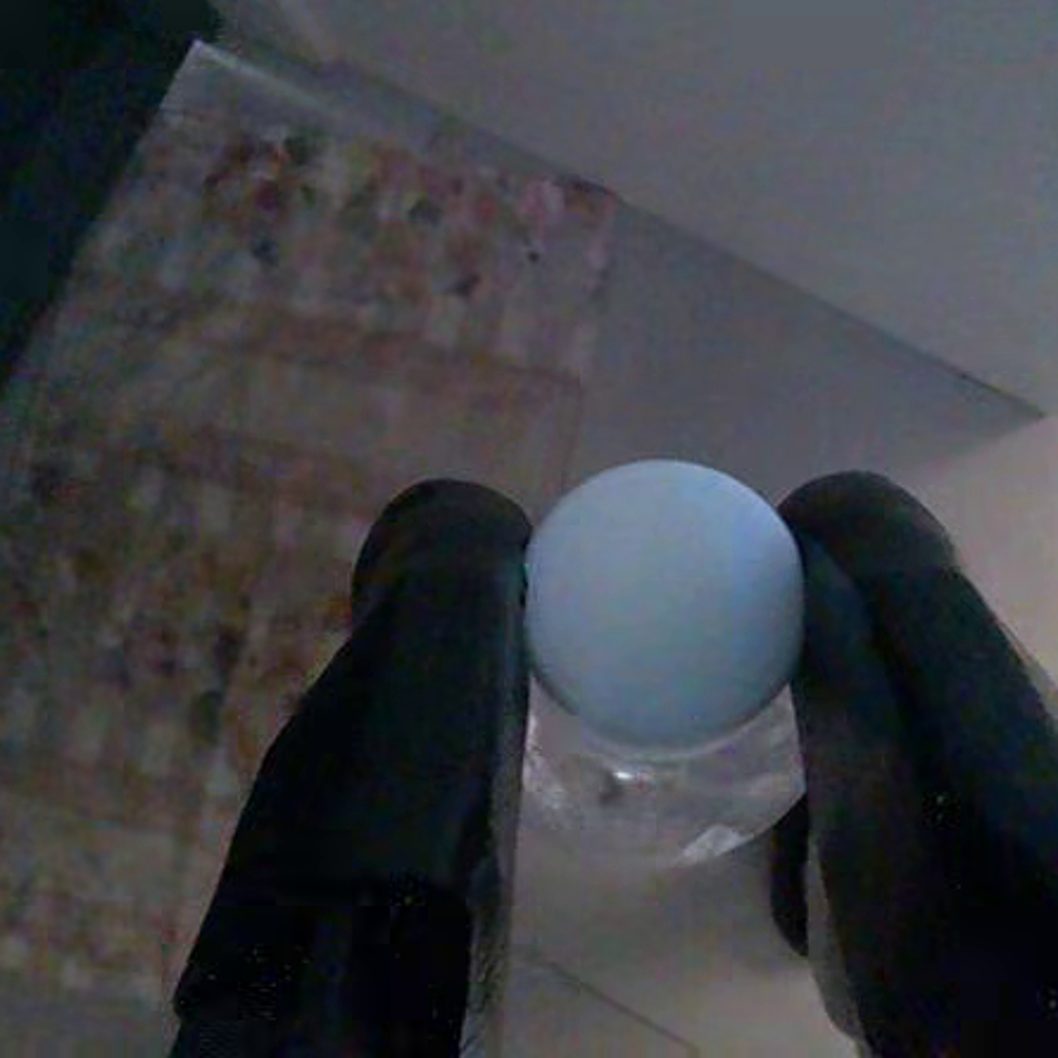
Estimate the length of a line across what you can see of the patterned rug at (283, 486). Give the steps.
Real size ~ 62.1 cm
Edge pixels: (136, 993), (382, 146)
Apparent size = sqrt((382 - 136)**2 + (993 - 146)**2) = 882 px
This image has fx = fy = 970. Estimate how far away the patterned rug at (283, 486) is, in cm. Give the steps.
Distance from the camera = focal length * real size / apparent size = 970 * 62.1 / 882 = 68.3 cm
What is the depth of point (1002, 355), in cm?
58.9
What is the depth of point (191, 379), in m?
0.69
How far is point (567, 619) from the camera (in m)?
0.09
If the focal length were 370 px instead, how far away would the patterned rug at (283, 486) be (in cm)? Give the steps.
Distance from the camera = focal length * real size / apparent size = 370 * 62.1 / 882 = 26.1 cm
